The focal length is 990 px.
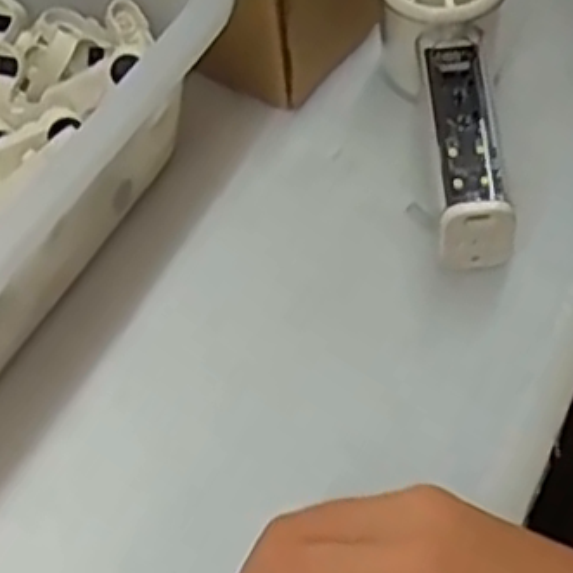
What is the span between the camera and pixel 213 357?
1.293 feet

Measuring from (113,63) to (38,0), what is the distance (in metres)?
0.085

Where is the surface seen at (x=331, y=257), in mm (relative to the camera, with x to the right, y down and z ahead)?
(19, -12, 420)

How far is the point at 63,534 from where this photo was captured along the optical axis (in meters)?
0.357

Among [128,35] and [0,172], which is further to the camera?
[128,35]

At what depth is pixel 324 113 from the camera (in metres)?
0.475

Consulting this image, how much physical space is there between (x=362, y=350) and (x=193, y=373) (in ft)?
0.222

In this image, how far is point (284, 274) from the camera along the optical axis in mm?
416

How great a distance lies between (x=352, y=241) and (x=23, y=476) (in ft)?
0.537

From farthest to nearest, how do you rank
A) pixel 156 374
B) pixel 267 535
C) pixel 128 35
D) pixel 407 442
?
pixel 128 35 → pixel 156 374 → pixel 407 442 → pixel 267 535

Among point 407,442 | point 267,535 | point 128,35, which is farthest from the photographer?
point 128,35

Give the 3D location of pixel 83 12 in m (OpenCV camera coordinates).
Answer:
(-0.090, -0.122, 0.458)

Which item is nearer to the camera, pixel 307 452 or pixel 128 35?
pixel 307 452

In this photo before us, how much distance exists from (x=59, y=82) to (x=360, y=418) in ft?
0.611

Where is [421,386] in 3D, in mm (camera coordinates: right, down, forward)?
(51, 38, 367)

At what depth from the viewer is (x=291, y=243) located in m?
0.425

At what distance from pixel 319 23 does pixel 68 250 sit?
0.561 ft

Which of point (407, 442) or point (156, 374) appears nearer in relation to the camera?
point (407, 442)

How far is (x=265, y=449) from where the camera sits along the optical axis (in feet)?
1.206

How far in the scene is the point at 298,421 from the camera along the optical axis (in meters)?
0.371

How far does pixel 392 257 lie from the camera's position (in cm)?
41.4

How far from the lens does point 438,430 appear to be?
0.357 meters

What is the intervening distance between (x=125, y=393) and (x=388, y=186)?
15.0 centimetres
